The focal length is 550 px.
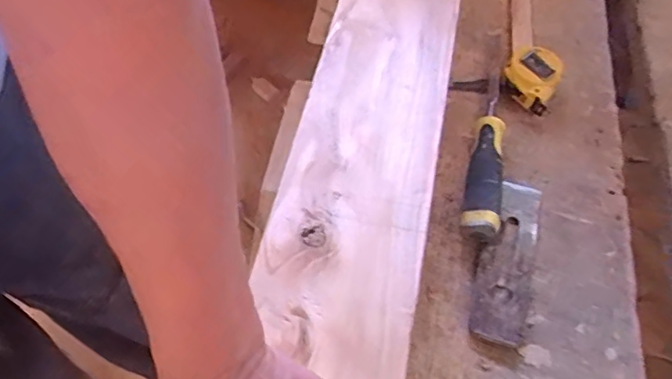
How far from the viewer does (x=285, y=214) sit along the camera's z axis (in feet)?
1.331

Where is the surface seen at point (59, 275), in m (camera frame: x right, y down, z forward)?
(-0.302, 0.094, 0.599)

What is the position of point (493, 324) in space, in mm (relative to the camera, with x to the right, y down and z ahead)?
(125, 107, 439)

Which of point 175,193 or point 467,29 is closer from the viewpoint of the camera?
point 175,193

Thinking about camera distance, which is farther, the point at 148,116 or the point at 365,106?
the point at 365,106

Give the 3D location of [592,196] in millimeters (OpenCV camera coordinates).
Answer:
(241, 6, 521)

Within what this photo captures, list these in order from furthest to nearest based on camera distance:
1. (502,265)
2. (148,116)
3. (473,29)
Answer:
(473,29) → (502,265) → (148,116)

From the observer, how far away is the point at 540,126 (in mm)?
571

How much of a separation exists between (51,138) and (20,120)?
32.3 centimetres

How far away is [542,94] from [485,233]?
0.179 m

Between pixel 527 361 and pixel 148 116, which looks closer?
pixel 148 116

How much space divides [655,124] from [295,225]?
0.417m

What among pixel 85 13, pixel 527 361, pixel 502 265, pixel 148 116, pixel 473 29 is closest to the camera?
pixel 85 13

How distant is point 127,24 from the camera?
203 millimetres

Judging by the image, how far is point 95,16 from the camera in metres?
0.201

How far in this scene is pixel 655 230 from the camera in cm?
53.3

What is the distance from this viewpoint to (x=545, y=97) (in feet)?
1.848

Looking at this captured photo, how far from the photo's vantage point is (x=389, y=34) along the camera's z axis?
511 mm

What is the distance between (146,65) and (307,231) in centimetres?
20.6

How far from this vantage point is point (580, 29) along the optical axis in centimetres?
64.6

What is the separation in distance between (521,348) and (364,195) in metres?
0.173

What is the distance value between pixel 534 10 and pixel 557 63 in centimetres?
11.3

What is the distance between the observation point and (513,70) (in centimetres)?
57.4
